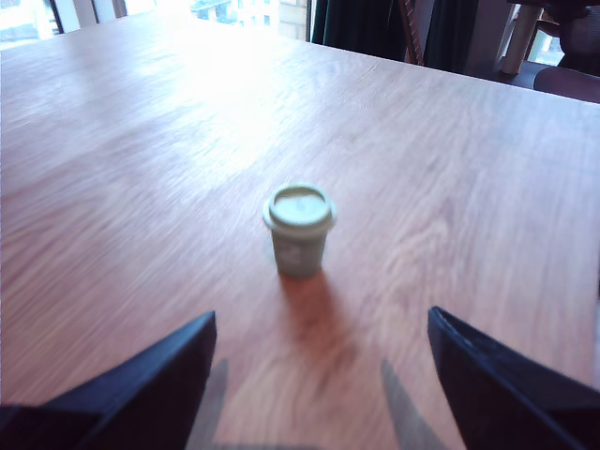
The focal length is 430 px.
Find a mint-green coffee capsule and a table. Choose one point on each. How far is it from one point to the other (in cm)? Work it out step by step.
Mint-green coffee capsule: pixel (300, 230), depth ≈ 20.0 cm
Table: pixel (141, 141), depth ≈ 33.8 cm
Gap across the image ≈ 14.3 cm
Depth gap = 33.8 - 20.0 = 13.8 cm
Total distance = √(gap across the image² + depth gap²) = √(14.3² + 13.8²) = 19.9 cm
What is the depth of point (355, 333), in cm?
20.1
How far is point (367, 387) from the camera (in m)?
0.18
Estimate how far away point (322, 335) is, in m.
0.20
